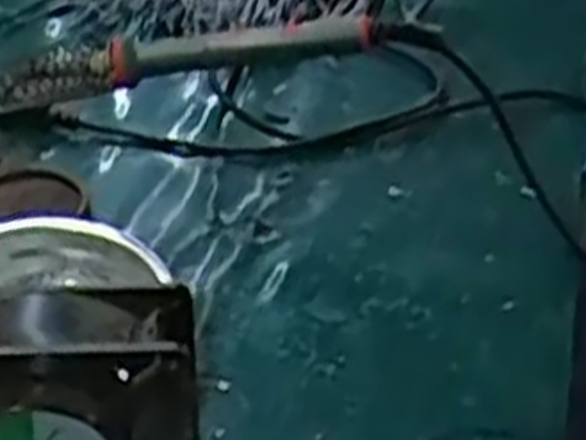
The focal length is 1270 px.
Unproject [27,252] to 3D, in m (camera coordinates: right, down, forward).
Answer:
(-0.131, 0.016, 0.619)

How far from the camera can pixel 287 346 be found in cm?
62.6

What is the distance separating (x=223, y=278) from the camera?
0.65 metres

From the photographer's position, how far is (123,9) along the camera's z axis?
0.86 m

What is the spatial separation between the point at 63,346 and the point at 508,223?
333 mm

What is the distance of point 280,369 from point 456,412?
8.8 cm

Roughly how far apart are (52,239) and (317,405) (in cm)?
15.5

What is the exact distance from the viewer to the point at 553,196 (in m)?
0.74

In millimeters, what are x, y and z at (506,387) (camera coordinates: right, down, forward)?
(97, 77, 592)

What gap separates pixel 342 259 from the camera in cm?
67.6

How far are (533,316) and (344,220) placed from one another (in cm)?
11.5

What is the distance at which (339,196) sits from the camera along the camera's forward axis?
0.71m

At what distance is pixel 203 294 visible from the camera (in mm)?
637

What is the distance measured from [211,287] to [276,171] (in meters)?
0.11

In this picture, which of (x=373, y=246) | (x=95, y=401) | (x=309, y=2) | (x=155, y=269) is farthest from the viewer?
(x=309, y=2)

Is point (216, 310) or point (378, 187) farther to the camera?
point (378, 187)

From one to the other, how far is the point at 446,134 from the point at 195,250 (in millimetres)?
173

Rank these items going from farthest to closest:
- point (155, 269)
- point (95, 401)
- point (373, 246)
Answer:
1. point (373, 246)
2. point (155, 269)
3. point (95, 401)

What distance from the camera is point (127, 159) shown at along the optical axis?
0.75m

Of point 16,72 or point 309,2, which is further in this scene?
point 309,2

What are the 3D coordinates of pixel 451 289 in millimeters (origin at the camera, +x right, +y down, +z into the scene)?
(79, 35, 649)

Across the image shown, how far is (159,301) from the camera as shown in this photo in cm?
46.6
